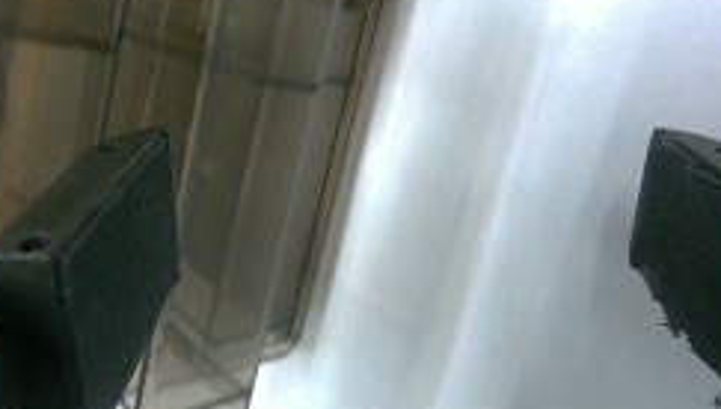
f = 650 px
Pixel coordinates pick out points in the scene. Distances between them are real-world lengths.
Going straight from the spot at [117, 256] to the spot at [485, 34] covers 10.8 centimeters.
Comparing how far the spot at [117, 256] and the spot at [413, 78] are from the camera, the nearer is the spot at [117, 256].
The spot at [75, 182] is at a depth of 7.7 centimeters.
